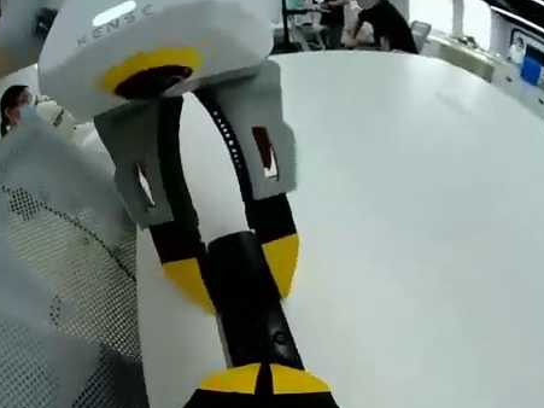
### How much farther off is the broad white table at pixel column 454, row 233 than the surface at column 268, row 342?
~6.0 centimeters

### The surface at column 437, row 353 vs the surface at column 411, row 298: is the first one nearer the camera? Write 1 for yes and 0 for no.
1

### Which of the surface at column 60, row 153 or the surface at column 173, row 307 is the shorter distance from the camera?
The surface at column 173, row 307

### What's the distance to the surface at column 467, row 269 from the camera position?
~15.7 centimeters

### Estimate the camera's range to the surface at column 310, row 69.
~56.1 centimeters

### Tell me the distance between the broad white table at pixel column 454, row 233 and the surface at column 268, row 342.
~18.3 centimeters

